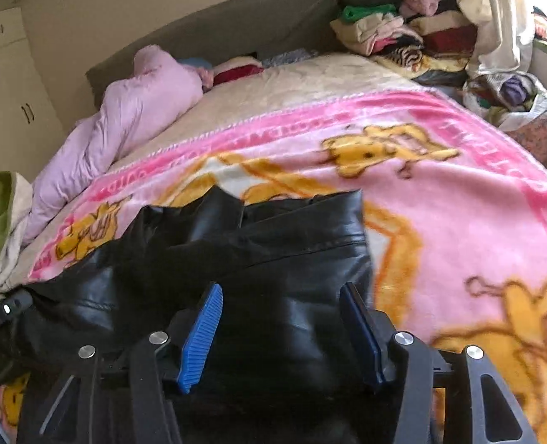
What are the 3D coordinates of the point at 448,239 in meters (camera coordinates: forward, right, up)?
(0.210, 0.172, -0.017)

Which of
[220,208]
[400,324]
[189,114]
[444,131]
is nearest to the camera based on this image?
[400,324]

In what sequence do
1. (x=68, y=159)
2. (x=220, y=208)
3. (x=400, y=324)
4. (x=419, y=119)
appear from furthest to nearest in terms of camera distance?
(x=68, y=159) → (x=419, y=119) → (x=220, y=208) → (x=400, y=324)

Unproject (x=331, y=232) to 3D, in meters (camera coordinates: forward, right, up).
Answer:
(0.210, 0.048, -0.009)

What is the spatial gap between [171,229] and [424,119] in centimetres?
49.3

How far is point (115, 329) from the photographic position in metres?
0.22

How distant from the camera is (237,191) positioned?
377mm

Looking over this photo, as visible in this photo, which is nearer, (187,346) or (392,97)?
(187,346)

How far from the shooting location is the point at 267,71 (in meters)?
1.30

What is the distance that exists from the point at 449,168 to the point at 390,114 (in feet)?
0.82

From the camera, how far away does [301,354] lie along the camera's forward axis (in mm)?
155

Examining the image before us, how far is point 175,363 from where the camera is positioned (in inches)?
2.61

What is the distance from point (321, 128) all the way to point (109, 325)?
477 millimetres

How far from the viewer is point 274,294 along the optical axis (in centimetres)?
18.2

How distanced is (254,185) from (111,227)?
0.29 meters

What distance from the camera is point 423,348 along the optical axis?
6.4cm

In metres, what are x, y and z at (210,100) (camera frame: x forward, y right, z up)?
(1.099, -0.305, 0.580)

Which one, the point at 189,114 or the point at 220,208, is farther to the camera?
the point at 189,114

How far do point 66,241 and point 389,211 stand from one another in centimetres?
60.3

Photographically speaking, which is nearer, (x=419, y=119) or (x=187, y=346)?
(x=187, y=346)

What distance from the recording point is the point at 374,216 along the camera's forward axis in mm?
265

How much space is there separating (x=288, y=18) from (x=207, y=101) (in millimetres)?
1000

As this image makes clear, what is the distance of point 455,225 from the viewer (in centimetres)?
21.8
